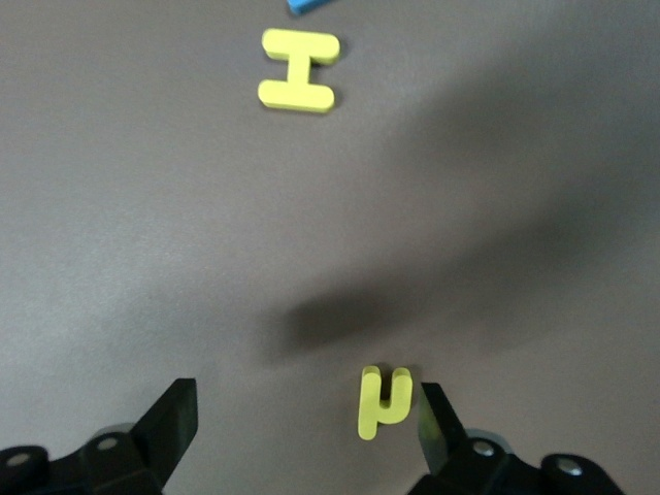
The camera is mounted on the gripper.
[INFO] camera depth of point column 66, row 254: 18.7 centimeters.
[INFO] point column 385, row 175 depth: 17.6 centimeters.
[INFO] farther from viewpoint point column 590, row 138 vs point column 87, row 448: Point column 590, row 138.
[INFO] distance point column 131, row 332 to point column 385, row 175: 14.1 centimeters.
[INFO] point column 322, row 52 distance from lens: 16.2 centimeters.
